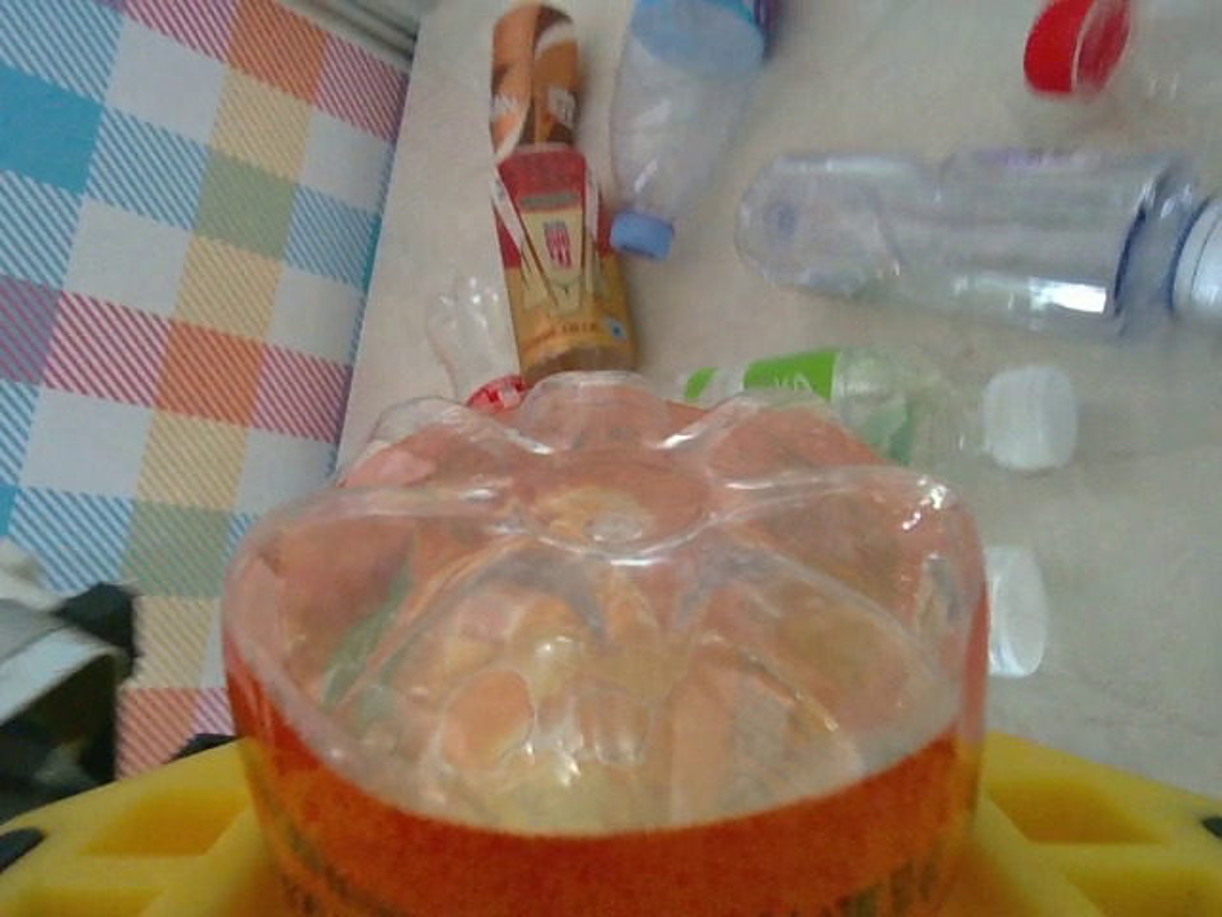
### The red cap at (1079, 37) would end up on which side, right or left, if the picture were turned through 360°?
Right.

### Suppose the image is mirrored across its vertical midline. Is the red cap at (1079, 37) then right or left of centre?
Left.

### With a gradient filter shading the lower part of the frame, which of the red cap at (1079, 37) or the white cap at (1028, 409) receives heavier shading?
The white cap.

